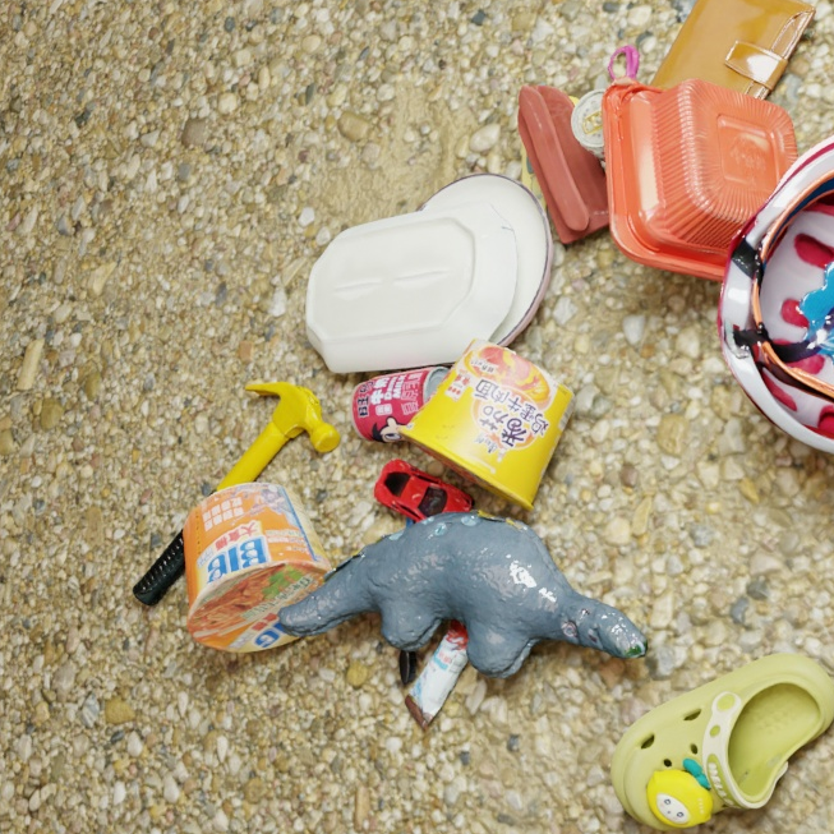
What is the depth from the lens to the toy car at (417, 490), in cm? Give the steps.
Edges: (382, 469), (469, 511)
Physical span across the view: about 9.2 cm
Apparent span = sqrt((469 - 382)^2 + (511 - 469)^2) = 97 px
Focal length: about 1170 px
Distance from the camera = focal length * physical span / apparent span = 1170 * 9.2 / 97 = 111.0 cm
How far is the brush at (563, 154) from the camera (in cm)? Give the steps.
Edges: (529, 85), (588, 235)
Physical span across the view: about 14.8 cm
Apparent span = sqrt((588 - 529)^2 + (235 - 85)^2) = 161 px
Distance from the camera = focal length * physical span / apparent span = 1170 * 14.8 / 161 = 107.6 cm
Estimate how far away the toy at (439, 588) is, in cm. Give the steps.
Edges: (324, 580), (647, 648)
Physical span across the view: about 28.9 cm
Apparent span = sqrt((647 - 324)^2 + (648 - 580)^2) = 330 px
Distance from the camera = focal length * physical span / apparent span = 1170 * 28.9 / 330 = 102.5 cm
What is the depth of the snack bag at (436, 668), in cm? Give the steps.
Edges: (466, 630), (412, 715)
Physical span across the view: about 9.2 cm
Apparent span = sqrt((466 - 412)^2 + (715 - 630)^2) = 101 px
Distance from the camera = focal length * physical span / apparent span = 1170 * 9.2 / 101 = 106.6 cm
